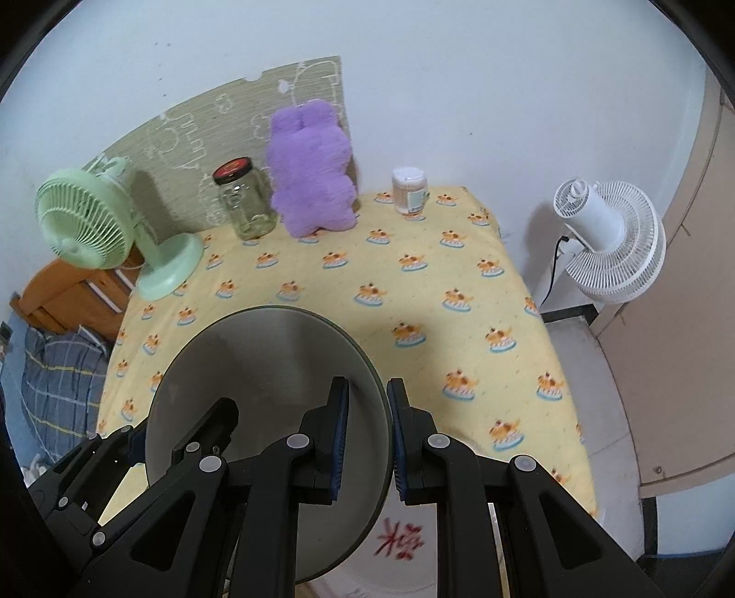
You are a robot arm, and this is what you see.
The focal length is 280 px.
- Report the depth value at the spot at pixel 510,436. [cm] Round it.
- About 25 centimeters
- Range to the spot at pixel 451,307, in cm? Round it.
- About 35 centimeters
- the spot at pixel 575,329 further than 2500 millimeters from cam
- No
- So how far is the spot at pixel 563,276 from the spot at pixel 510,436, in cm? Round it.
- About 86 centimeters
